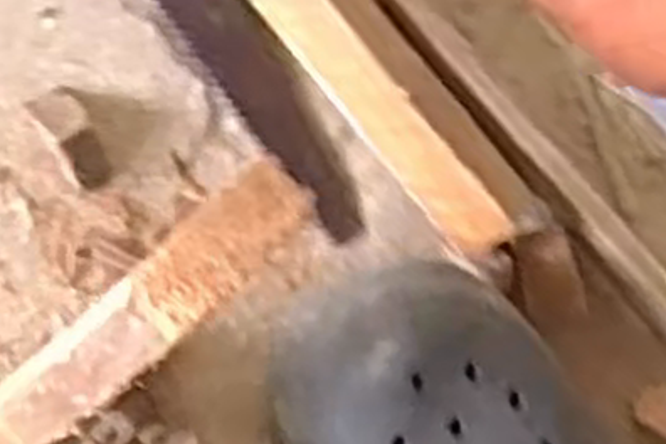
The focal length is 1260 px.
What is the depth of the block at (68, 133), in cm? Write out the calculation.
Edge pixels: (44, 93), (105, 185)
Actual size: about 4.5 cm
Size in pixels = sqrt((105 - 44)^2 + (185 - 93)^2) = 110 px
Depth = focal length * actual size / size in pixels = 1260 * 4.5 / 110 = 51.5 cm
